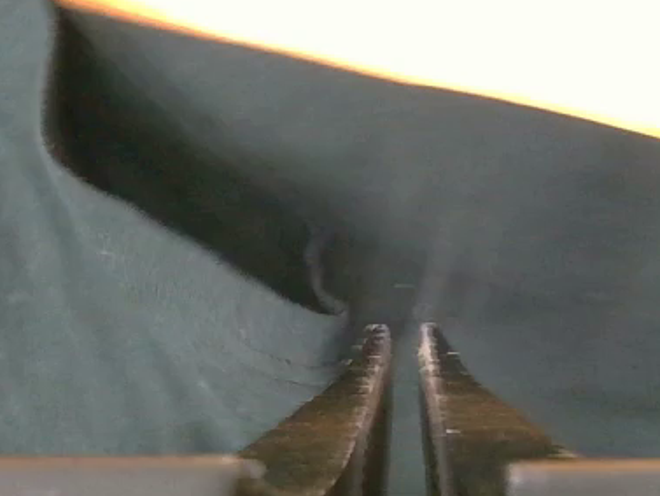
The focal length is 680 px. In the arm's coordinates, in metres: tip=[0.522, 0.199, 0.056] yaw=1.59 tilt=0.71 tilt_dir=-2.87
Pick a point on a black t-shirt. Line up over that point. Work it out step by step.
Black t-shirt: at (34, 290)
Going straight down, the gripper lands at: (432, 307)
Gap right in the image ~ -0.116 m
Gap up in the image ~ 0.001 m
Image right, in the arm's axes = (cos(yaw), sin(yaw)) = (cos(1.59), sin(1.59)) = (-0.019, 1.000)
Image up, in the arm's axes = (-sin(yaw), cos(yaw)) = (-1.000, -0.019)
Move = gap right * image right + gap up * image up = -0.116 * (-0.019, 1.000) + 0.001 * (-1.000, -0.019) = (0.001, -0.116) m
Goal = tip + move = (0.522, 0.199) + (0.001, -0.116) = (0.523, 0.083) m
Length of the move = sqrt(0.001**2 + (-0.116)**2) = 0.116 m
Lined up before moving (within 0.02 m)? 0.116 >= 0.02, so no
